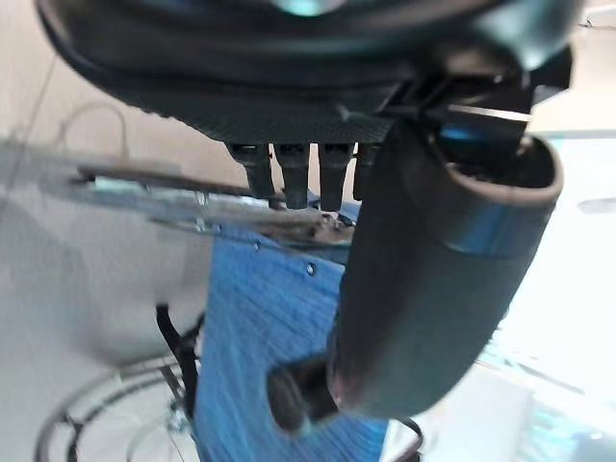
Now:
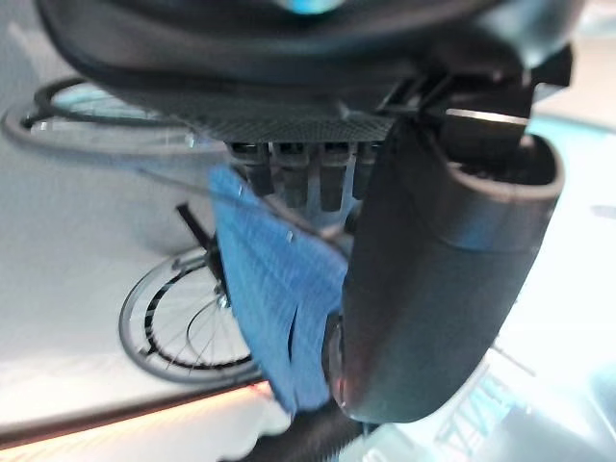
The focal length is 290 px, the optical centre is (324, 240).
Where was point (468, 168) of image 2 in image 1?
on the gripper
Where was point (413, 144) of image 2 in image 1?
on the gripper
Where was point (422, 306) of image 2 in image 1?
on the gripper
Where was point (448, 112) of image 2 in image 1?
on the gripper
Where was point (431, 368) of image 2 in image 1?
on the gripper
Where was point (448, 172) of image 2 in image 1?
on the gripper
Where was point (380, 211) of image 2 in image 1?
on the gripper
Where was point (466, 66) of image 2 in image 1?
on the gripper
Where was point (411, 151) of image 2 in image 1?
on the gripper
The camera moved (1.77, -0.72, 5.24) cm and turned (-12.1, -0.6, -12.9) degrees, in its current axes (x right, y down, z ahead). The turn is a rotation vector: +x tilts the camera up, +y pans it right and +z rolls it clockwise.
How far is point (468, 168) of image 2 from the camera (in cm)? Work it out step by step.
Match in image 1: it moves with the camera, so can't triangulate
Estimated depth ≈ 5.3 cm
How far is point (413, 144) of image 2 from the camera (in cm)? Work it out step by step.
Match in image 1: it moves with the camera, so can't triangulate
Estimated depth ≈ 5.2 cm
